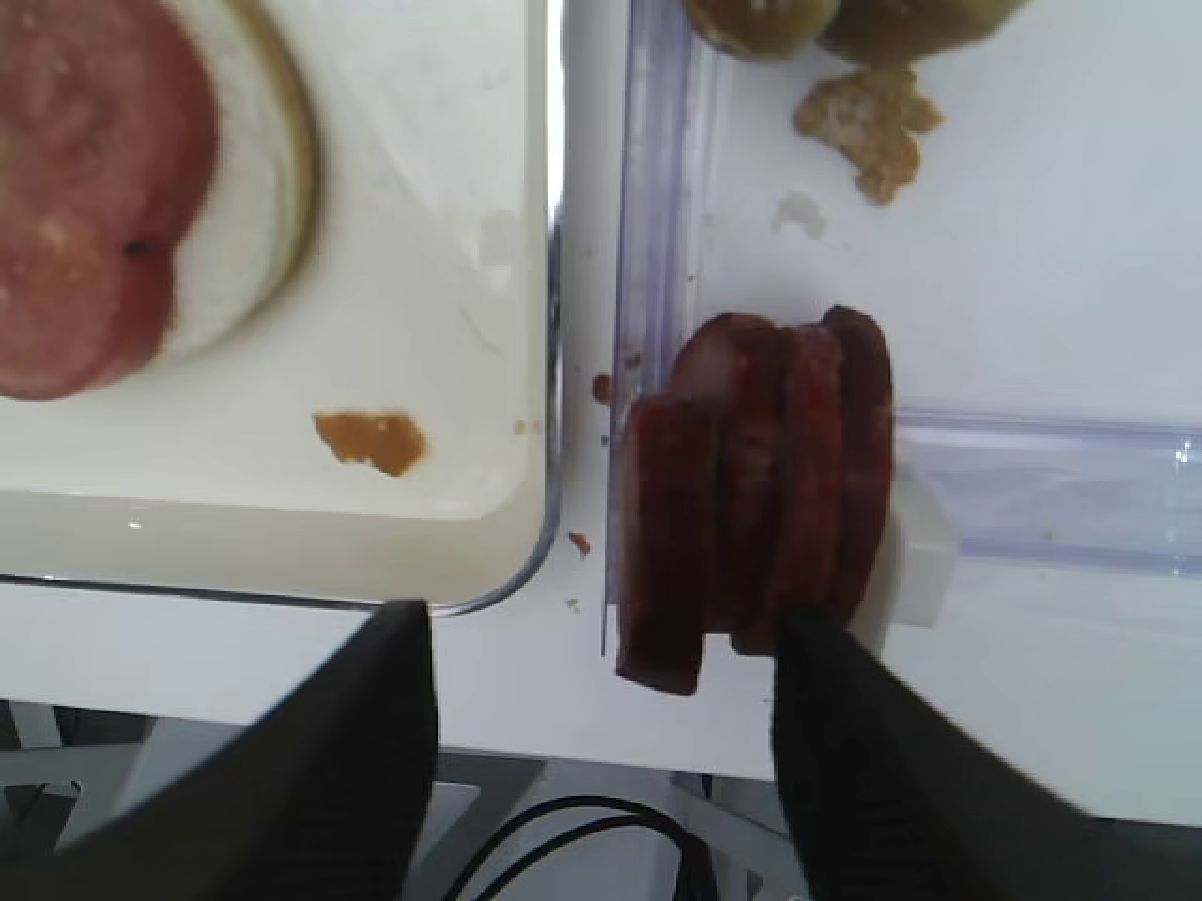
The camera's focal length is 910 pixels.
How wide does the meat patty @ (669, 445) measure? 0.5 in
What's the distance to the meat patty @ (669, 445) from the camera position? 5.4 in
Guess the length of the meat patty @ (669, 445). 1.8 in
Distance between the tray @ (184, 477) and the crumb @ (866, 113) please 6.9 in
